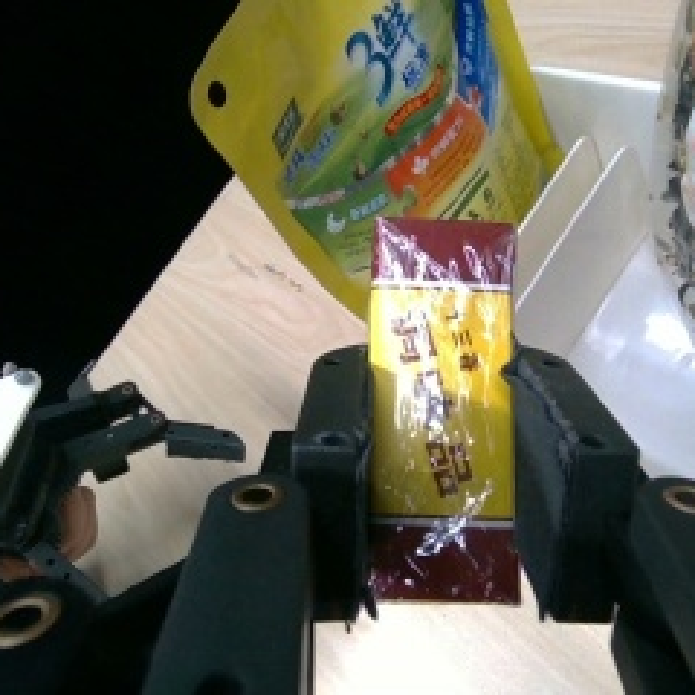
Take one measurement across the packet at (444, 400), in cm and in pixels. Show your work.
Physical size ≈ 6.1 cm
Endpoints: (444, 221), (444, 600)
Size in pixels = 600 − 221 = 379 px
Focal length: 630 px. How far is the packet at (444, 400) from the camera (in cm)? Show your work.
Depth = focal length × physical size ÷ size in pixels = 630 × 6.1 ÷ 379 = 10.1 cm
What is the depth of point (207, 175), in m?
1.118
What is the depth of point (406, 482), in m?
0.095
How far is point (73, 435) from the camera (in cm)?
30.9
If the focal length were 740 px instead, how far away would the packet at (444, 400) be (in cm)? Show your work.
Depth = focal length × physical size ÷ size in pixels = 740 × 6.1 ÷ 379 = 11.9 cm
